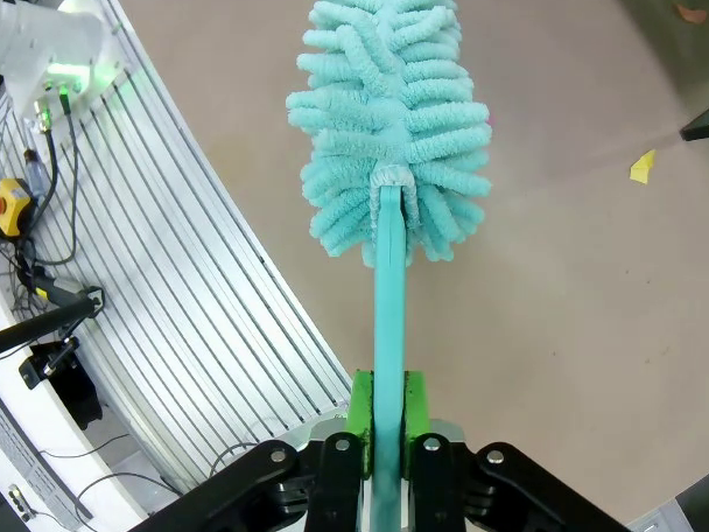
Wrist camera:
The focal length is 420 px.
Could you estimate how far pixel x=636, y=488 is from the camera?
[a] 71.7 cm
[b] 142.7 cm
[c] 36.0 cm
c
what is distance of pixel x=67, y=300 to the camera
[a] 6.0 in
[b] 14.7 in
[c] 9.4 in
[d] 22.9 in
d
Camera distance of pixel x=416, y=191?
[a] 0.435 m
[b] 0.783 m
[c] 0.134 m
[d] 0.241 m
c
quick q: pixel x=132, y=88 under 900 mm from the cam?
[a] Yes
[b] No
a
